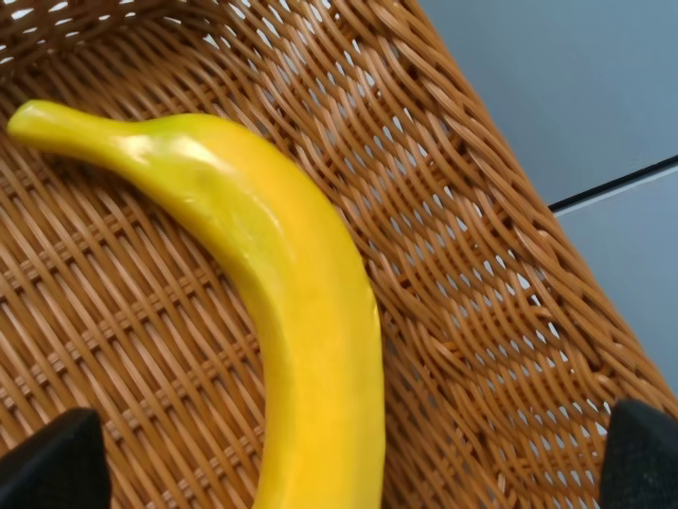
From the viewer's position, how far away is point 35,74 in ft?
0.69

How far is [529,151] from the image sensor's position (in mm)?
434

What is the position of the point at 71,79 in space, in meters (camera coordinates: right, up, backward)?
(-0.088, 0.058, -0.212)

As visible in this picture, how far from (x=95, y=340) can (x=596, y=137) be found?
1.029 feet

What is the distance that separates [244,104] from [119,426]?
11.5 centimetres

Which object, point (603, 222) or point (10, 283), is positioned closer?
point (10, 283)

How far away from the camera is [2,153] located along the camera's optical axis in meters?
0.20

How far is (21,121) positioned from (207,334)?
85 millimetres

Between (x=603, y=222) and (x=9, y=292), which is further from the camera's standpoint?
(x=603, y=222)

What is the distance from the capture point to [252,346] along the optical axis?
21.4 centimetres

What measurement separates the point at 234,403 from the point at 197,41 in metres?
0.12

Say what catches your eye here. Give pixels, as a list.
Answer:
- banana (286, 286)

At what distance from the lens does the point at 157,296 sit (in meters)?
0.21

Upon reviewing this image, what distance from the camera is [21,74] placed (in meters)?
0.21

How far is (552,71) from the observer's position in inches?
15.31

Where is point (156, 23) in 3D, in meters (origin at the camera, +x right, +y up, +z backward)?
(-0.063, 0.079, -0.222)

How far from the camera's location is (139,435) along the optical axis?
0.655ft
